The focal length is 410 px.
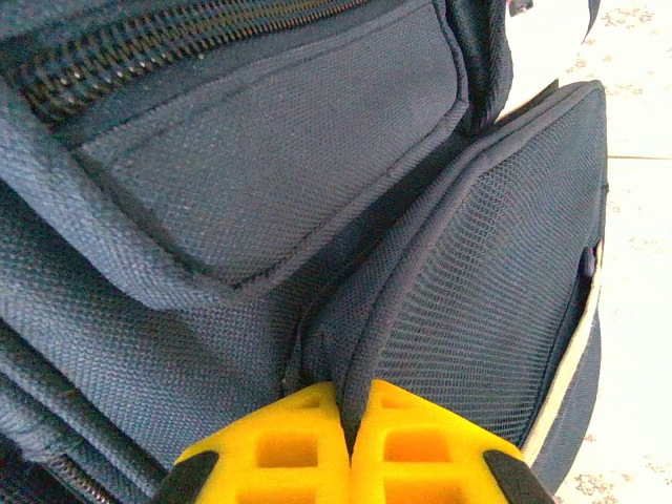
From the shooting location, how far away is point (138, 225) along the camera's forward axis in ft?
0.216

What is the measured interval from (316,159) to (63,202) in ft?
0.159

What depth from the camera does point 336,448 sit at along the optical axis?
0.209ft

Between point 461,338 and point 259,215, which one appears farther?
point 461,338

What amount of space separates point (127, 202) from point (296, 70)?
43 millimetres

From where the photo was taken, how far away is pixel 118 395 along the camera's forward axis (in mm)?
78

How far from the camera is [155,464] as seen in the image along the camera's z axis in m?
0.088

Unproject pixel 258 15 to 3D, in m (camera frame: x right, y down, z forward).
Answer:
(-0.015, -0.046, 0.080)

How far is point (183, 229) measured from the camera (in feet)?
0.231

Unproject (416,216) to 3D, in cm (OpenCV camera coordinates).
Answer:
(2.0, -0.9, 10.0)

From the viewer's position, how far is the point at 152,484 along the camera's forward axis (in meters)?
0.087

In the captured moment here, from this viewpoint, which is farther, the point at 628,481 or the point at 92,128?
the point at 628,481

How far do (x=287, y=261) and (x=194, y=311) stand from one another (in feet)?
0.068

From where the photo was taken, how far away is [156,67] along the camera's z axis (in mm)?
67

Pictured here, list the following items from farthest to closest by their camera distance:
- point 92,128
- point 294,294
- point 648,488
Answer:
point 648,488 > point 294,294 > point 92,128

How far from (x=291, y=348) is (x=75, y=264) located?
0.158 ft

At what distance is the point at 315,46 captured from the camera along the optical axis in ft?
0.289
